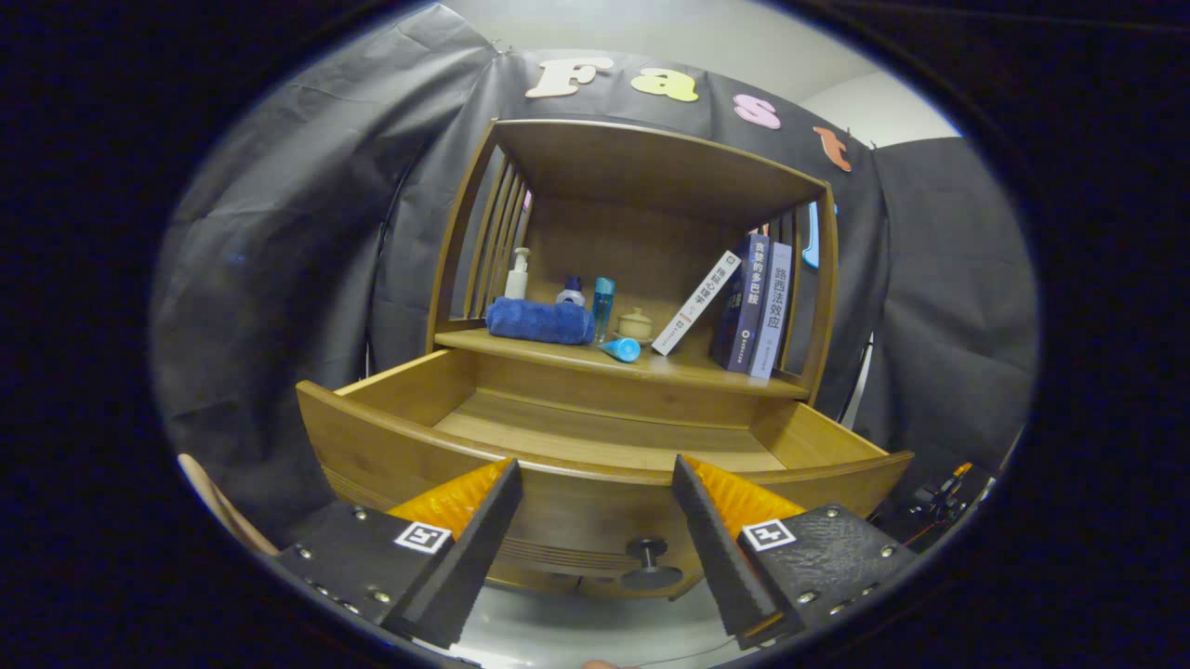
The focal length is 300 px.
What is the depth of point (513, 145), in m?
0.393
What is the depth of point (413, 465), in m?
0.148
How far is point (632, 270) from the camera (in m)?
0.675
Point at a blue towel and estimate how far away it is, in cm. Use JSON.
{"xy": [560, 323], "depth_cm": 45.2}
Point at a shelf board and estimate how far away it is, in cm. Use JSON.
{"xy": [725, 382], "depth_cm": 36.4}
